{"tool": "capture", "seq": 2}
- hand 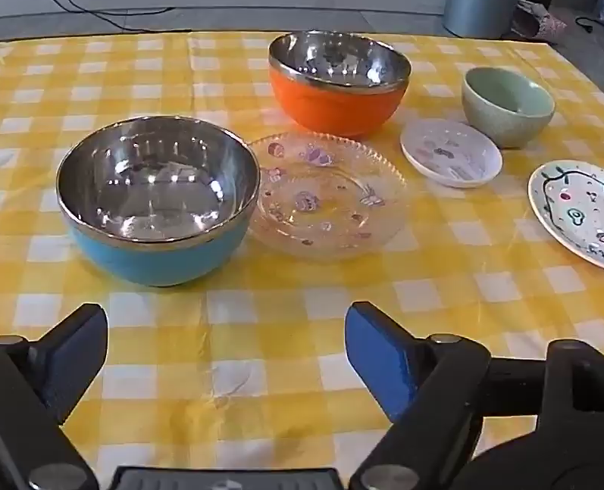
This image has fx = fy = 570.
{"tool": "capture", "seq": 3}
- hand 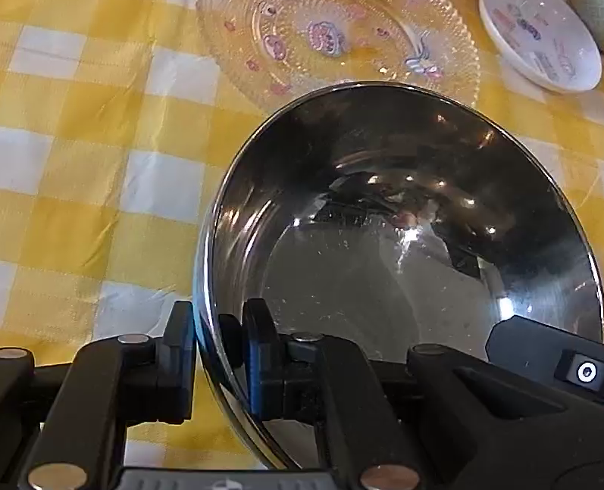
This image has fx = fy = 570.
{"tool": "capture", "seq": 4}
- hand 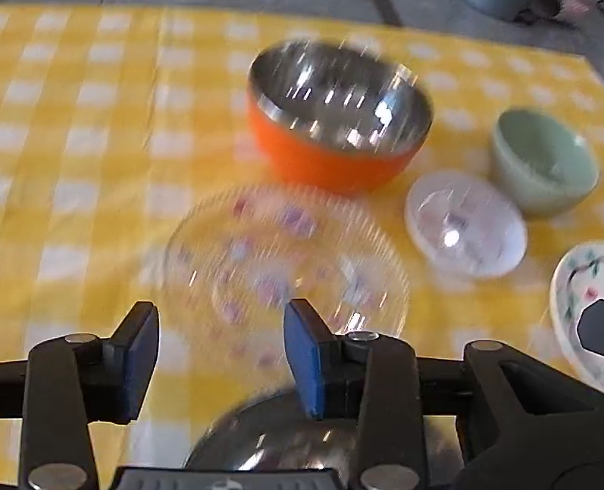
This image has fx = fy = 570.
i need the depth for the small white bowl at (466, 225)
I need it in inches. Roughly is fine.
approximately 15 inches
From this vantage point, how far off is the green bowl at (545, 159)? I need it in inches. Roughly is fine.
approximately 17 inches
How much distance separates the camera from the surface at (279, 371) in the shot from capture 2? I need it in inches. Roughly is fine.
approximately 12 inches
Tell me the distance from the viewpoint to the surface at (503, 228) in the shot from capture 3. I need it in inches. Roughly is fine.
approximately 7 inches
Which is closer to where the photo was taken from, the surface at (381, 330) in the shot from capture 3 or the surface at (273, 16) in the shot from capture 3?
the surface at (381, 330) in the shot from capture 3
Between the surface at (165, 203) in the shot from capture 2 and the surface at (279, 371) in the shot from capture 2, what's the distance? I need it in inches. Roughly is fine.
approximately 5 inches
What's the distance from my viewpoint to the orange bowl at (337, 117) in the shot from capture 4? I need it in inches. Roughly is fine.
approximately 15 inches
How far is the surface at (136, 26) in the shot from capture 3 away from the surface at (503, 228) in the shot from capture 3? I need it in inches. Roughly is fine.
approximately 7 inches
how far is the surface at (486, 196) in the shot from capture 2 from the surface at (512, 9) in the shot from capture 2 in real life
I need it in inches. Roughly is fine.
approximately 57 inches
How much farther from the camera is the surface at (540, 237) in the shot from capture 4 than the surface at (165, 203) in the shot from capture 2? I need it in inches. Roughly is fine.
2 inches
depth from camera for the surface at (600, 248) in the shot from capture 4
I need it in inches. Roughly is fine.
approximately 15 inches
